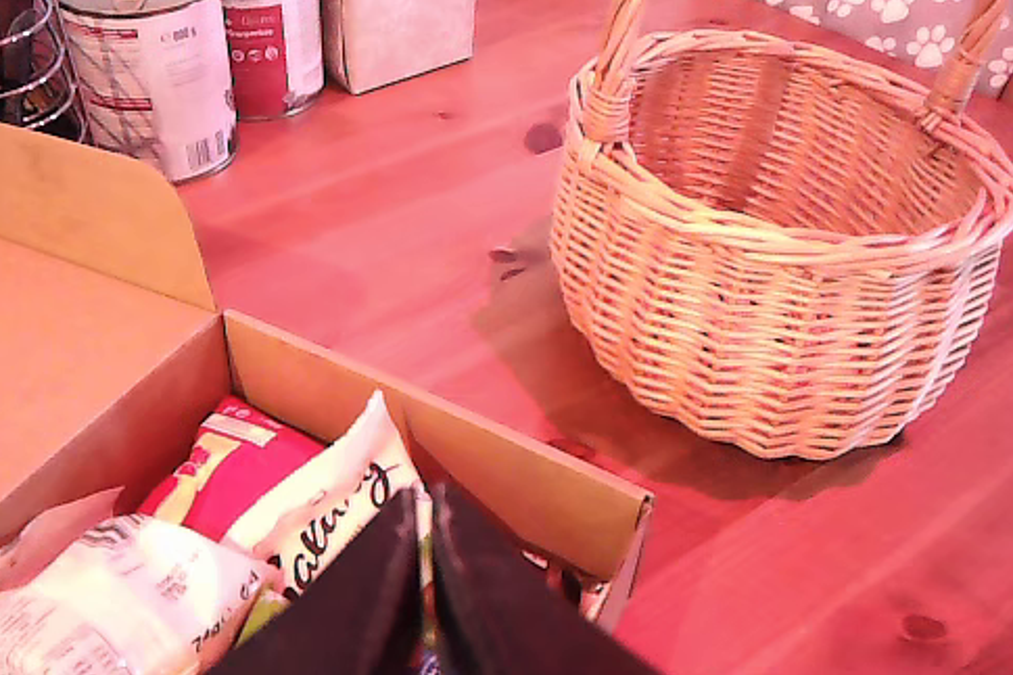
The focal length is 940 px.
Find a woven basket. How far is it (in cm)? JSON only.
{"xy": [780, 304], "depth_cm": 36.2}
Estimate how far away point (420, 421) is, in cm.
37.1
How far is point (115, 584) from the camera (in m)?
0.310
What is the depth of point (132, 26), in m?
0.536
